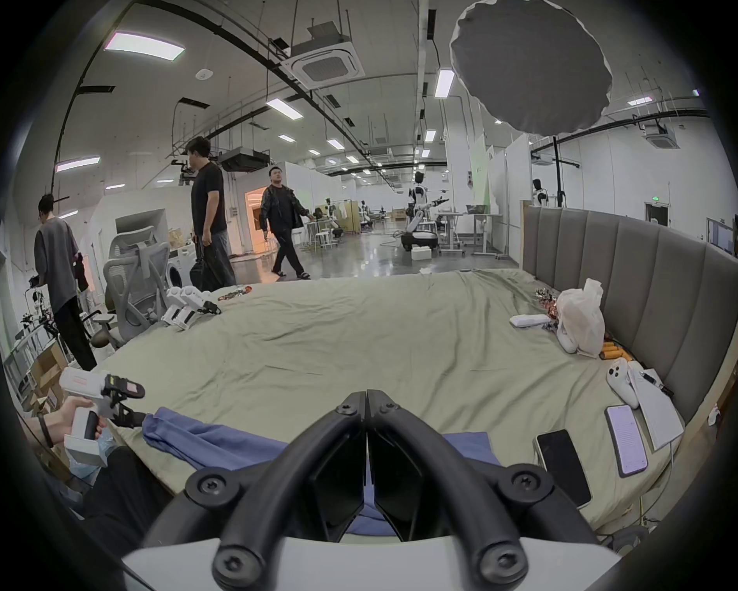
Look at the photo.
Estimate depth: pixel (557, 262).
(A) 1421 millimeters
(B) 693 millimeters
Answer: B
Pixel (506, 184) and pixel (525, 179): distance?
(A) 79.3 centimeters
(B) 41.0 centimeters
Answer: A
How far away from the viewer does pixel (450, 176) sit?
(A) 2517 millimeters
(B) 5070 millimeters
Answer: B
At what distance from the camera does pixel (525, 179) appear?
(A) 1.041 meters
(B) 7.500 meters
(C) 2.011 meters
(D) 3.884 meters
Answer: C
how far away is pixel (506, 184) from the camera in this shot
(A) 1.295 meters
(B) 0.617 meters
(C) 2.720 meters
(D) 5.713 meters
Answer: C
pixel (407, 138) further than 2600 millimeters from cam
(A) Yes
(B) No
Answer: A
